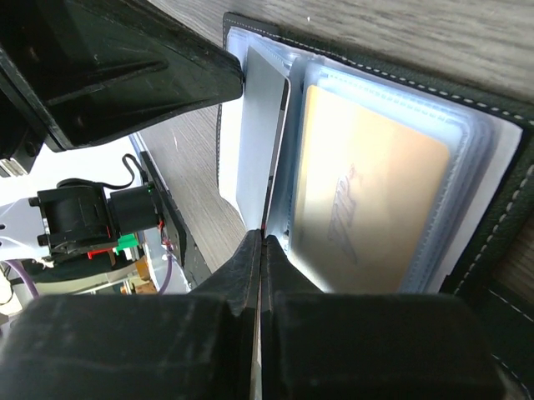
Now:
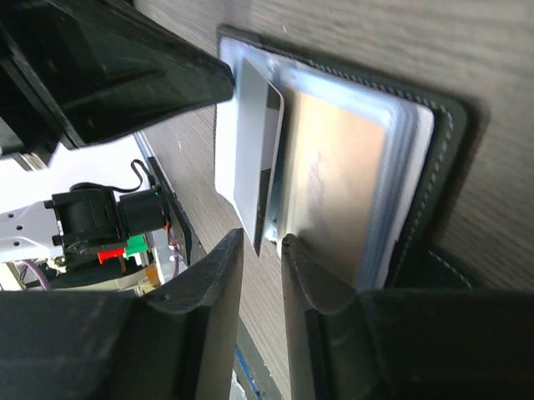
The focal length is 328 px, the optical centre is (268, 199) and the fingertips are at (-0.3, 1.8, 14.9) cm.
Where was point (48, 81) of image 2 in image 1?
[29, 72]
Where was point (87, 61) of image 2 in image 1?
[75, 49]
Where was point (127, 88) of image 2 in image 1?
[122, 83]
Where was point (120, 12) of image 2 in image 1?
out of view
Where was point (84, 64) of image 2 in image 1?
[72, 53]
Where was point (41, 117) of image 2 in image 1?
[20, 115]
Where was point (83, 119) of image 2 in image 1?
[71, 117]
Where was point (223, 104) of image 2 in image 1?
[229, 102]
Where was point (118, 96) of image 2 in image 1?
[111, 91]
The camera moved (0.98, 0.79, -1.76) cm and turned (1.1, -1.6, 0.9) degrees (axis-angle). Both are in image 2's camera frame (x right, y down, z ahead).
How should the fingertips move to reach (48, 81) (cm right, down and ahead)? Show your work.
Same point in image 1: (29, 72)
Lens distortion: small
Corrected for the turn = (29, 72) rotated by (-1.1, 1.6, -0.9) degrees = (42, 85)
Shift in x = 42 − 48 = -6 px, too small to triangulate
Estimated depth ≈ 13.4 cm
Right of the camera = (x − centre x) × depth ÷ focal length = (48 − 268) × 13.4 ÷ 328 = -9.0 cm
Down from the camera = (y − centre y) × depth ÷ focal length = (81 − 199) × 13.4 ÷ 328 = -4.8 cm
Offset = (right, down, depth) − fingertips = (-9.0, -4.8, 13.4) − (-0.3, 1.8, 14.9) = (-8.7, -6.6, -1.5) cm
Between the fingers? no
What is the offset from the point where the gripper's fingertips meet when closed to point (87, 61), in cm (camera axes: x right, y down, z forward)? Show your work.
Same point in image 1: (75, 49)
Lens distortion: small
Corrected for the turn = (75, 49) rotated by (-1.1, 1.6, -0.9) degrees = (86, 62)
Shift in x = 86 − 87 = -1 px, too small to triangulate
Estimated depth ≈ 14.1 cm
Right of the camera = (x − centre x) × depth ÷ focal length = (87 − 268) × 14.1 ÷ 328 = -7.8 cm
Down from the camera = (y − centre y) × depth ÷ focal length = (61 − 199) × 14.1 ÷ 328 = -5.9 cm
Offset = (right, down, depth) − fingertips = (-7.8, -5.9, 14.1) − (-0.3, 1.8, 14.9) = (-7.5, -7.7, -0.8) cm
Between the fingers? no
